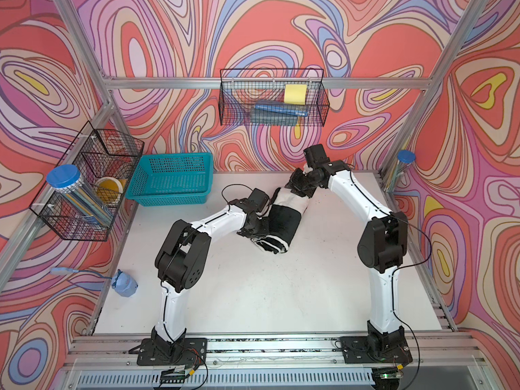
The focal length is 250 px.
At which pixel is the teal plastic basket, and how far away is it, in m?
(186, 181), 1.194 m
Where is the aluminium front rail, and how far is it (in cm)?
(319, 358), 74.1 cm
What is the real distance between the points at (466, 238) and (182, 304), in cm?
86.2
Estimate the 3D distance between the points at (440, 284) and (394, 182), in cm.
44.8
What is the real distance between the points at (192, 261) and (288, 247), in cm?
47.0
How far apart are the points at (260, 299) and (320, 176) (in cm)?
46.3
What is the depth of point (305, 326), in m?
0.80
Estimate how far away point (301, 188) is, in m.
0.86
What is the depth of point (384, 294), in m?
0.61
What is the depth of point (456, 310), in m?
0.84
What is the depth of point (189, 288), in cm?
54.8
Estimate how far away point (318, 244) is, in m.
0.99
